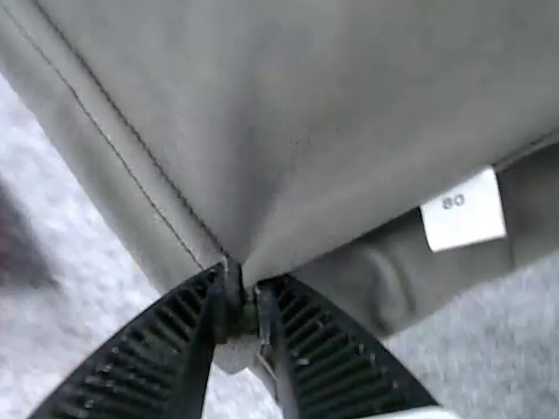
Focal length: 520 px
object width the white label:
2.1 cm
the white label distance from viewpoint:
14.2 cm
